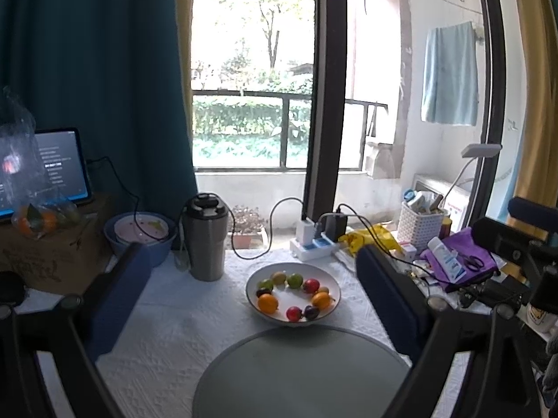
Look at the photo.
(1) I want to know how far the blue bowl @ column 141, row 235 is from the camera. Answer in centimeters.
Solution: Estimated at 55.4 centimeters.
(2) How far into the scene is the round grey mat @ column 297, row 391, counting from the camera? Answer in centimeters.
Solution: Roughly 27.5 centimeters.
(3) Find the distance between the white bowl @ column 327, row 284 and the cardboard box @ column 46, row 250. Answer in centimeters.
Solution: approx 52.8 centimeters
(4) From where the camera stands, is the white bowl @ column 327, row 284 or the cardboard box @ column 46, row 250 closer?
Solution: I'd say the cardboard box.
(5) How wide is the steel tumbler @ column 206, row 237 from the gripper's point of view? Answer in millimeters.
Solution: I'd estimate 81 millimeters.
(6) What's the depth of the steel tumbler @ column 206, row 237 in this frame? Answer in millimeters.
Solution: It's about 487 millimeters away.
